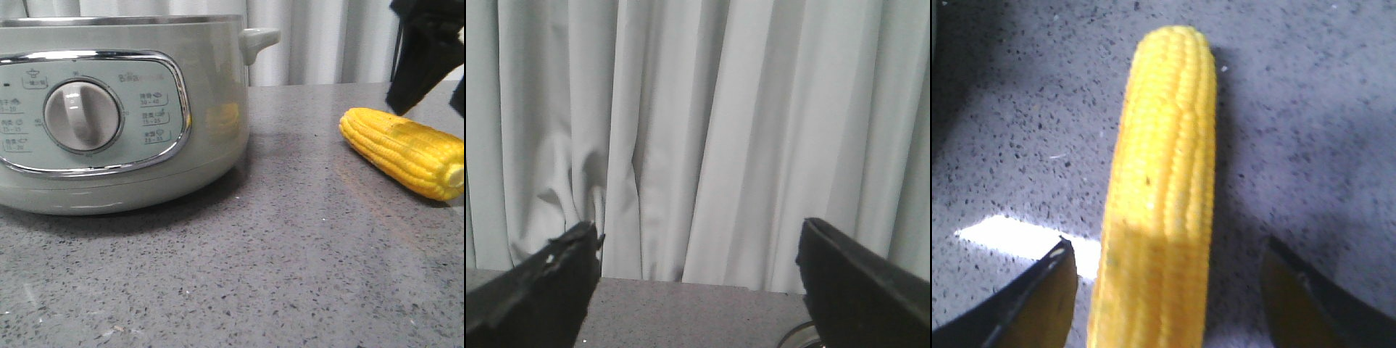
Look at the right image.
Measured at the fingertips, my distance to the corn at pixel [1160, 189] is 3.3 centimetres.
